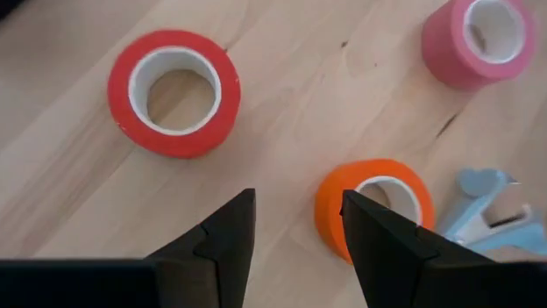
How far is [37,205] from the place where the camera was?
0.464 feet

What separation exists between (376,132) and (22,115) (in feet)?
0.641

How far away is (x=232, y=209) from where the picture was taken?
0.084 m

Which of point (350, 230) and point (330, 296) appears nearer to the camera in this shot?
point (350, 230)

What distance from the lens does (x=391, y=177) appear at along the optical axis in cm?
15.7

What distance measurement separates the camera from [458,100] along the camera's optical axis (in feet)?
0.626

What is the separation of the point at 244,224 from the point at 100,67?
12.9cm

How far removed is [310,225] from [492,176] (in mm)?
110

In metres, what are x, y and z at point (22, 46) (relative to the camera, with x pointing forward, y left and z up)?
(0.146, 0.129, 0.055)

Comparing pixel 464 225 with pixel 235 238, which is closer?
pixel 235 238

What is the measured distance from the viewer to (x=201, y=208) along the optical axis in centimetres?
15.6

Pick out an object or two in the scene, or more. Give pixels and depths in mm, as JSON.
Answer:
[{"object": "orange roll", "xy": [332, 200], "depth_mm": 155}, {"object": "pale blue stapler remover", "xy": [470, 225], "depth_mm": 167}, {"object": "red tape roll", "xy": [174, 94], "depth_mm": 157}, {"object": "pink roll", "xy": [486, 33], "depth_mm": 190}]

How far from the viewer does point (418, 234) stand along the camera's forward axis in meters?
0.069

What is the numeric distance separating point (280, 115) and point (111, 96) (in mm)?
87

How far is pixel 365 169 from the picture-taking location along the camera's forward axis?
158mm

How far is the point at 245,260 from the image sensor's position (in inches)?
3.35

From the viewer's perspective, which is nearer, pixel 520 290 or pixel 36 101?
pixel 520 290

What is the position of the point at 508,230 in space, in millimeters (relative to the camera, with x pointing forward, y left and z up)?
(165, -139, -45)
